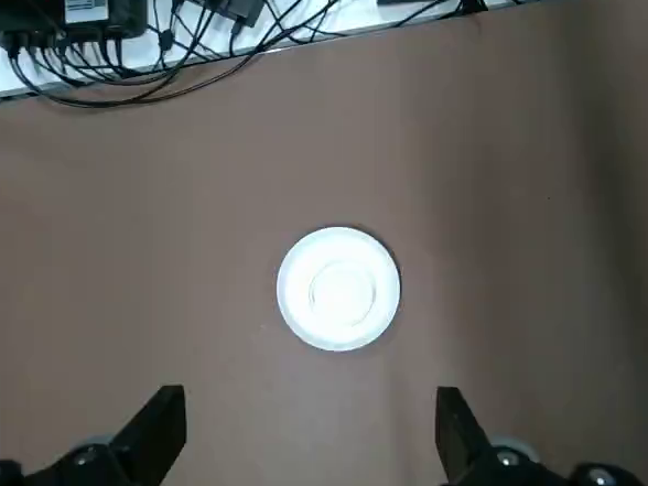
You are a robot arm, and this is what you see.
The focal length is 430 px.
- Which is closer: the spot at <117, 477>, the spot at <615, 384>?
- The spot at <117, 477>, by the look of it.
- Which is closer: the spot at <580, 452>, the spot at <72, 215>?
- The spot at <580, 452>, by the look of it.
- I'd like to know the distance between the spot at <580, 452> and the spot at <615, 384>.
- About 11.0 cm, straight-line.
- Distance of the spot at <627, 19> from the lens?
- Looks like 62.0 cm.
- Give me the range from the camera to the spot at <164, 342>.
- Roughly 68.9 cm from the viewpoint.
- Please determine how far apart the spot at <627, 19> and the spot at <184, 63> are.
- Close to 67.0 cm.
